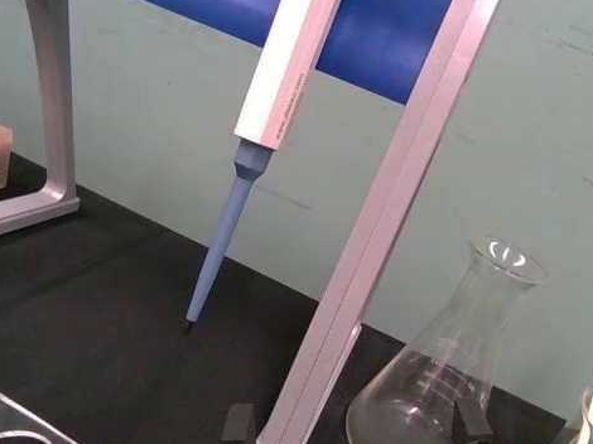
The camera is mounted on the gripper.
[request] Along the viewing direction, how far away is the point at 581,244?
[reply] around 57.0 centimetres
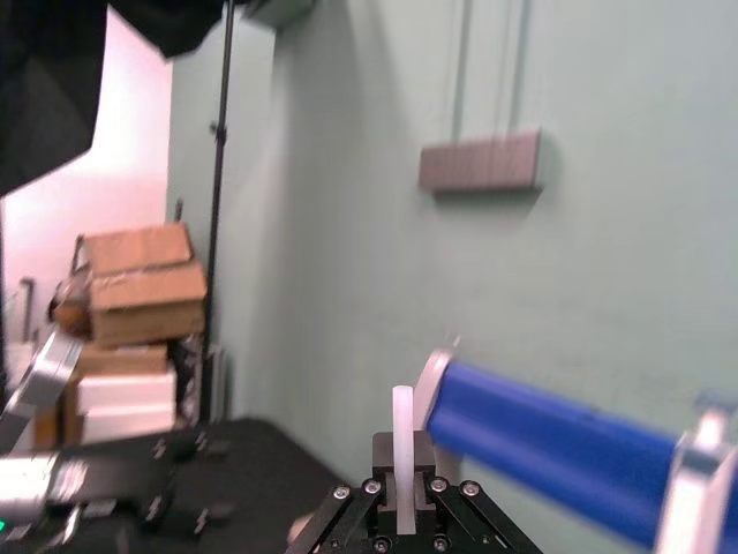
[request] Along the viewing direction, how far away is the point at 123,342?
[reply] around 171.7 centimetres
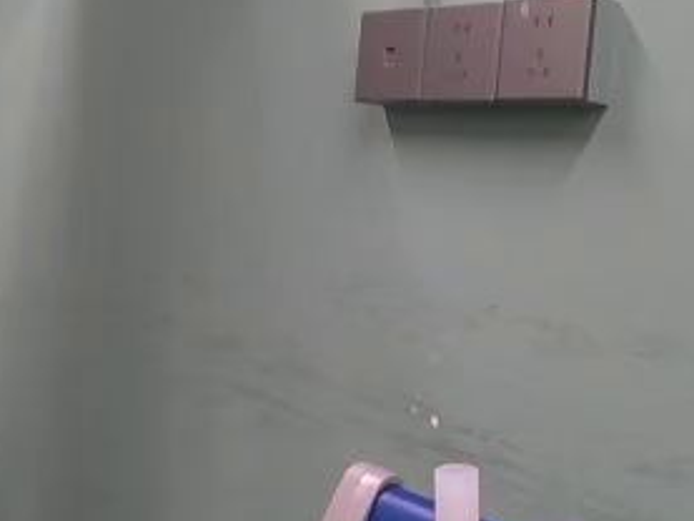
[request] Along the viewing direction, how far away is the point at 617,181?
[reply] around 77.0 centimetres
